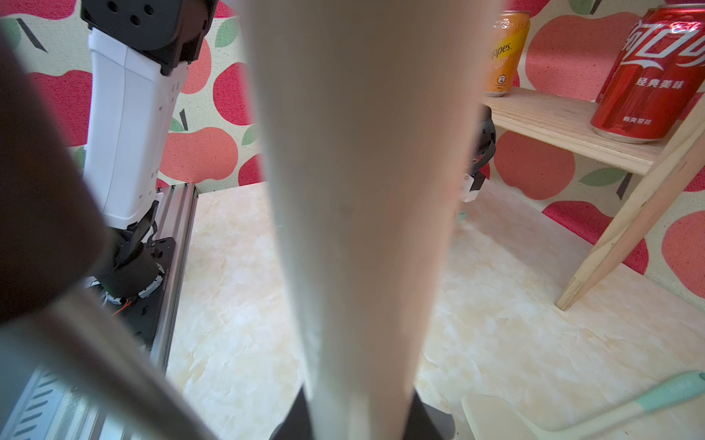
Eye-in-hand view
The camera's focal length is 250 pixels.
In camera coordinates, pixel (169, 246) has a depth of 44.8 cm.
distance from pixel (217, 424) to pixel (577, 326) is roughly 46.3 cm
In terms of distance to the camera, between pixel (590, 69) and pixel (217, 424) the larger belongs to pixel (590, 69).
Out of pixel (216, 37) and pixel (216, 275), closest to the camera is pixel (216, 275).
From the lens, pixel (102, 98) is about 20.4 cm away.
